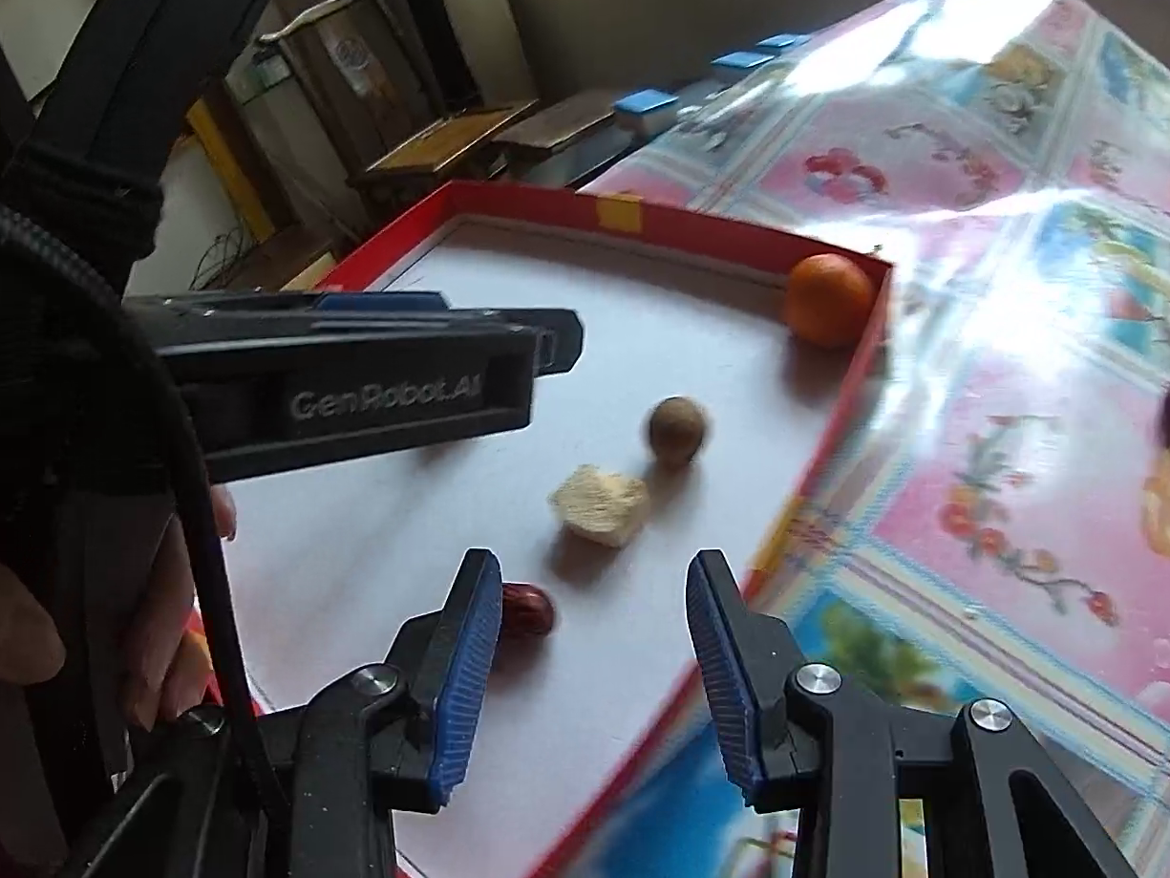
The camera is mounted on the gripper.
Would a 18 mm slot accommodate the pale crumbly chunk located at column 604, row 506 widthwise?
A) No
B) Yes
A
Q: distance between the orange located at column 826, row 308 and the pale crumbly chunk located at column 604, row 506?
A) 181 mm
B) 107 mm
B
